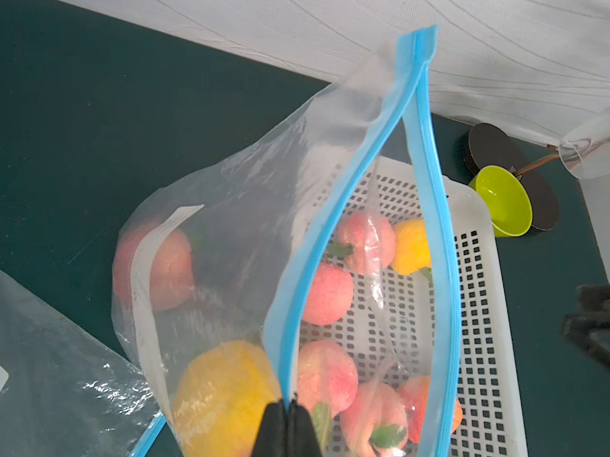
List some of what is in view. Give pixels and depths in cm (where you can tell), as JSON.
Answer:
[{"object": "green cup", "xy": [501, 206], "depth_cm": 60.8}, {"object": "clear zip-top bag", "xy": [229, 229]}, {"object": "pink peach", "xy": [168, 266]}]

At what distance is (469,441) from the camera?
41.0 cm

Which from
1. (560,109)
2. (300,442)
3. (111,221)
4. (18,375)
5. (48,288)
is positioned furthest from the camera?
(560,109)

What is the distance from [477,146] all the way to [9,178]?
26.94 inches

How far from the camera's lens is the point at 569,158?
0.474 meters

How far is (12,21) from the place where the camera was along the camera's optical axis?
0.413 m

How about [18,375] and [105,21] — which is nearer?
[18,375]

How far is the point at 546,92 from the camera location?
25.64 inches

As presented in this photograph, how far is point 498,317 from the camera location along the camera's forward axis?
1.376 ft

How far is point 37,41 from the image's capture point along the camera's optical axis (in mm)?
417

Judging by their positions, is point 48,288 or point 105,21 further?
point 105,21

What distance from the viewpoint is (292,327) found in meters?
0.096

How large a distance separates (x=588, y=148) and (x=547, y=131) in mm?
355

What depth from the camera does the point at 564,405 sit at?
547 millimetres

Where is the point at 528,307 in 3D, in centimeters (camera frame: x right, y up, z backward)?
(35.5, -11.9, -58.3)

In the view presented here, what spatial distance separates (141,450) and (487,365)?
0.377 metres

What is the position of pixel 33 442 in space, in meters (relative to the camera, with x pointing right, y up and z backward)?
(-0.238, -0.175, -0.300)

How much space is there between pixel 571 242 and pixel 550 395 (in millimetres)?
281
